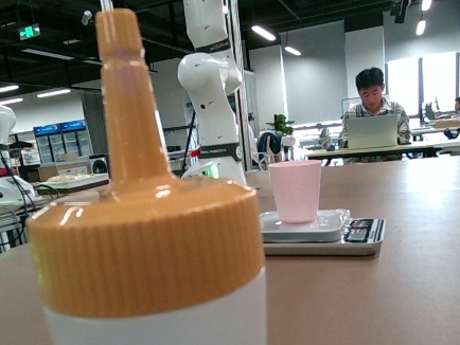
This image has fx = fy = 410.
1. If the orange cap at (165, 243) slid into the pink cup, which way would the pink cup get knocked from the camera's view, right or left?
right
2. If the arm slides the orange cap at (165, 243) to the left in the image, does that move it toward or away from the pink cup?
away from
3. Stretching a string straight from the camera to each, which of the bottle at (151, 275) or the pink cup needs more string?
the pink cup
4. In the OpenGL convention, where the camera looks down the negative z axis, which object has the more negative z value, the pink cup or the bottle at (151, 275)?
the pink cup
